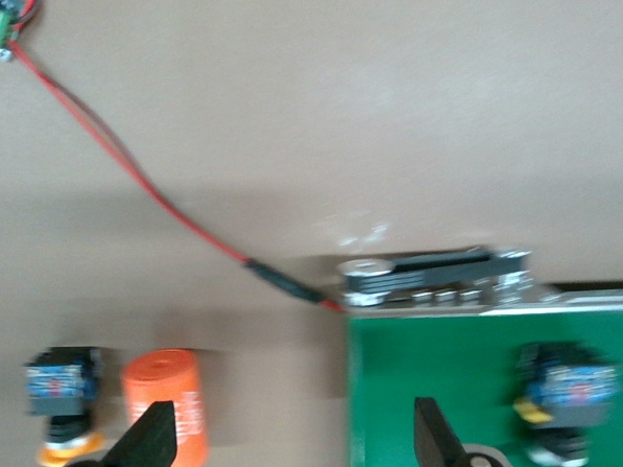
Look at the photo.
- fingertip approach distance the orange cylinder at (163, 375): 102 mm
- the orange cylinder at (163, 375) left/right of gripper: Left
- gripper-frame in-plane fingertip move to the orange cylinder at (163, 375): 96 mm left, then 27 mm down
